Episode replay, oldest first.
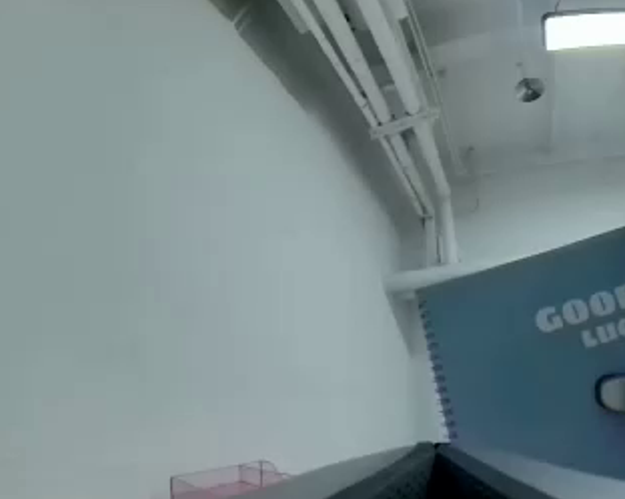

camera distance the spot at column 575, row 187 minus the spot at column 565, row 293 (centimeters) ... 155
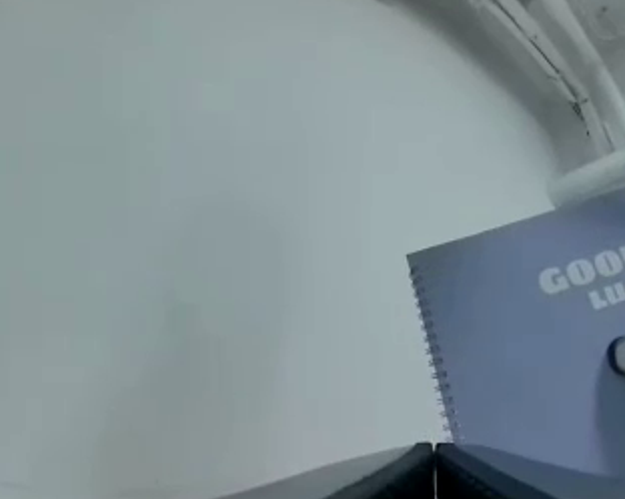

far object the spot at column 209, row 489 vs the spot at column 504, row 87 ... spot at column 504, row 87
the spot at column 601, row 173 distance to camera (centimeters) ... 94
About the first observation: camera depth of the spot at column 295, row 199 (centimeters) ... 138
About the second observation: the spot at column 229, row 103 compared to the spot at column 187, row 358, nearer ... spot at column 187, row 358
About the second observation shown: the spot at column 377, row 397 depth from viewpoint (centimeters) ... 55
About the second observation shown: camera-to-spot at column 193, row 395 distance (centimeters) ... 45
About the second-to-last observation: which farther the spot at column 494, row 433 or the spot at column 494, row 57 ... spot at column 494, row 57
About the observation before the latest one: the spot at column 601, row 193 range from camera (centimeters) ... 157
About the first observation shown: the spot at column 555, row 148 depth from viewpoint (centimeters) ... 192
